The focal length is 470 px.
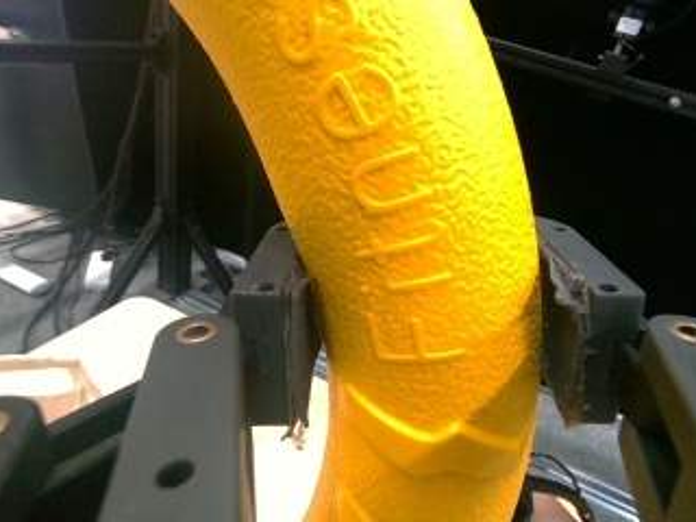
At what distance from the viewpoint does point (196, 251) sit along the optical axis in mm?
1579

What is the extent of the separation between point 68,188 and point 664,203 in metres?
1.886

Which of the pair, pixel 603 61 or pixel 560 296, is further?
pixel 603 61

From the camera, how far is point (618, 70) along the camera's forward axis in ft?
2.800

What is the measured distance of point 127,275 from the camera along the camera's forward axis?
1651 millimetres

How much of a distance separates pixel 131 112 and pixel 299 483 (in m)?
1.455

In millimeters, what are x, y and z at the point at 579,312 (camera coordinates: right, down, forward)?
(40, 9, 78)

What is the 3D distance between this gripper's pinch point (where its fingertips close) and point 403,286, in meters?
0.030

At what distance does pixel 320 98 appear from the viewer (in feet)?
0.244

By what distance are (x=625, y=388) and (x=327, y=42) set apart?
74 millimetres

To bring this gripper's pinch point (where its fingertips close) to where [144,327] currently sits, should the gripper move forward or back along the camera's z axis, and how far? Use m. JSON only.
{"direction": "forward", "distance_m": 0.505}

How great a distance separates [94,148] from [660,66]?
167.7 centimetres

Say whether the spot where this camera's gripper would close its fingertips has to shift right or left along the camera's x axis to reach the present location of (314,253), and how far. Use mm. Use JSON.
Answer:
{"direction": "left", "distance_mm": 20}

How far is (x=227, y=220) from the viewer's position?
5.336ft

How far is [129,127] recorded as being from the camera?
1.584 metres

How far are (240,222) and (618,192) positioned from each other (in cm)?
113.4

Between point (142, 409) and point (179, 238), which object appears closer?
point (142, 409)

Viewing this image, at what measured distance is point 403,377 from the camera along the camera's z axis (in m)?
0.082

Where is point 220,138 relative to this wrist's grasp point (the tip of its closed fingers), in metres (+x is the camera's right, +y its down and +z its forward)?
(-0.401, -0.374, 1.381)

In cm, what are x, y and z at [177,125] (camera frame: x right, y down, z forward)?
(-50.4, -40.5, 144.9)

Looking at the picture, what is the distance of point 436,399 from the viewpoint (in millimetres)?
82

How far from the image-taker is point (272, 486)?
1.472 ft

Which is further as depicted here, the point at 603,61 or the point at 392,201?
the point at 603,61

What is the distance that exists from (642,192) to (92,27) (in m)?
1.548

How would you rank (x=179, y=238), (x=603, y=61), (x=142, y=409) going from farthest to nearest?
(x=179, y=238) → (x=603, y=61) → (x=142, y=409)

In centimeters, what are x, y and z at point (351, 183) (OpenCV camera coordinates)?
(0.1, -1.2, 7.7)

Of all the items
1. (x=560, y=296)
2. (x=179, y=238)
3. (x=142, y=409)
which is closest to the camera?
(x=142, y=409)
